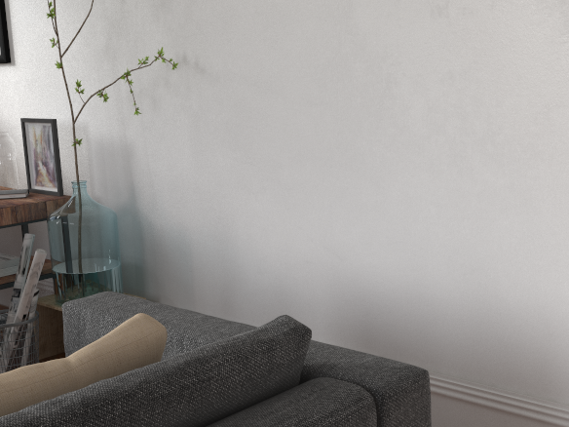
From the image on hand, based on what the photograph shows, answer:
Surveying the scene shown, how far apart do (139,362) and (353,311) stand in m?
1.63

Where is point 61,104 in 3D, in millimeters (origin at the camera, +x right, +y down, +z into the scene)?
(-1123, -545, 4409)

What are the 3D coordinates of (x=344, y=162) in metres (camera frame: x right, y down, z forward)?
(0.22, -0.19, 3.24)

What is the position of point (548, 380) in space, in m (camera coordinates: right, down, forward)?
(0.87, 0.55, 2.80)

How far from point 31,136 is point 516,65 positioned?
8.29 ft

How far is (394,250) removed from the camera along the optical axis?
10.3 feet

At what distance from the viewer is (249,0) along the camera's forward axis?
11.3 feet

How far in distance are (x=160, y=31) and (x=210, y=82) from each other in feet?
1.22

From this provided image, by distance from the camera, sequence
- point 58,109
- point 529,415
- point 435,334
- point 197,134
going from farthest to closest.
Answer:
point 58,109
point 197,134
point 435,334
point 529,415

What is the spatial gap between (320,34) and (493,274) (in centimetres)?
109

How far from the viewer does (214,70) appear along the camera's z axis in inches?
143

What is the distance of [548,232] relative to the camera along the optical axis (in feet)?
8.96

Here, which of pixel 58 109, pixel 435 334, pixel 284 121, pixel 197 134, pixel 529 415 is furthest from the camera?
pixel 58 109

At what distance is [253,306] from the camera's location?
3691 mm

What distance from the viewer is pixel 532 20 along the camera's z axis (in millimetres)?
2673

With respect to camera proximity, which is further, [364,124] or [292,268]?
[292,268]

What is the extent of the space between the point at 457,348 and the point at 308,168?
899 millimetres

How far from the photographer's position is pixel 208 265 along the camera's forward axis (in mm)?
3845

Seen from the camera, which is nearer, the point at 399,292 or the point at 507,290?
the point at 507,290

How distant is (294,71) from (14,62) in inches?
78.0

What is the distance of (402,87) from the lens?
9.91 ft

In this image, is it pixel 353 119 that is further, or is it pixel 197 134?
pixel 197 134

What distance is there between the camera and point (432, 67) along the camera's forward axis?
2.93 m
